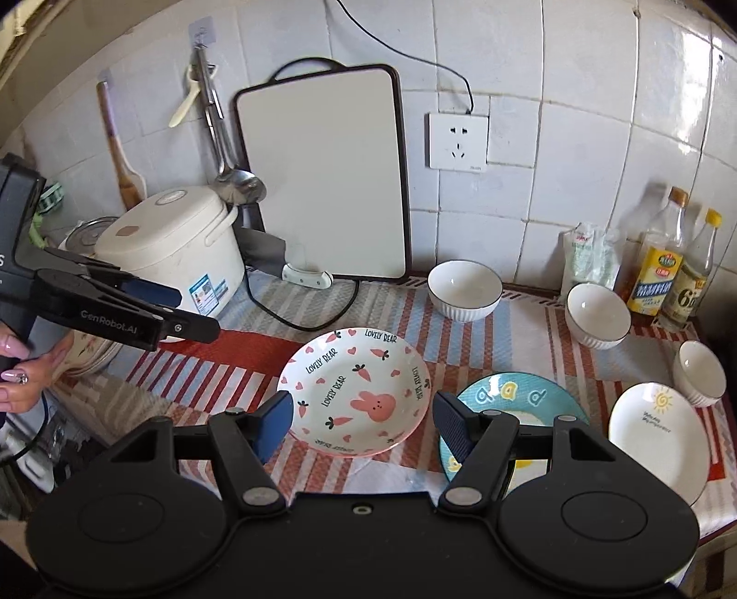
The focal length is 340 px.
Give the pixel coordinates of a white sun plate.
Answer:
(656, 433)

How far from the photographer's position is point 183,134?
1.712 ft

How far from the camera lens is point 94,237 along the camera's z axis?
64.6cm

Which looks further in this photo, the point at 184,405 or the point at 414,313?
the point at 414,313

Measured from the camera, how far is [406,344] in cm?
46.5

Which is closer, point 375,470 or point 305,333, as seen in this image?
point 375,470

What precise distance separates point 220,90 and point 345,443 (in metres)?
0.583

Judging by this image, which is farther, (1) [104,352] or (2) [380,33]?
(1) [104,352]

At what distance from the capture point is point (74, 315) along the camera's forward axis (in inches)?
5.42

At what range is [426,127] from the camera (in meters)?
0.440

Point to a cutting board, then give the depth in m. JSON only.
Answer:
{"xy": [324, 173], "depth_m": 0.505}

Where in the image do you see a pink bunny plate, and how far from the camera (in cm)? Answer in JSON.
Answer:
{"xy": [357, 392], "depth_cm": 45.1}

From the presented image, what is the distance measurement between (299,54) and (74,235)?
2.529 feet

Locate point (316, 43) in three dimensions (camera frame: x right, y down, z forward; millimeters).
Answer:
(-65, -401, 376)

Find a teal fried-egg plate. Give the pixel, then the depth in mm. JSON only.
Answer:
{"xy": [511, 396], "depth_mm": 409}

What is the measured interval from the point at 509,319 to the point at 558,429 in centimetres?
47.9

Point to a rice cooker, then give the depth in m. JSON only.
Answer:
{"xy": [177, 251], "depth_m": 0.452}

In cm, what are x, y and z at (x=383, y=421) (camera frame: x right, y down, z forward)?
(2.6, 12.3, 41.3)

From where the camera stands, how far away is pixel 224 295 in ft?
1.885

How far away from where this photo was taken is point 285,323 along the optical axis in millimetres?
557

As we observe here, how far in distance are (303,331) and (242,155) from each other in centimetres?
32.4

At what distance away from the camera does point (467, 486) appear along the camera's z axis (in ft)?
0.198
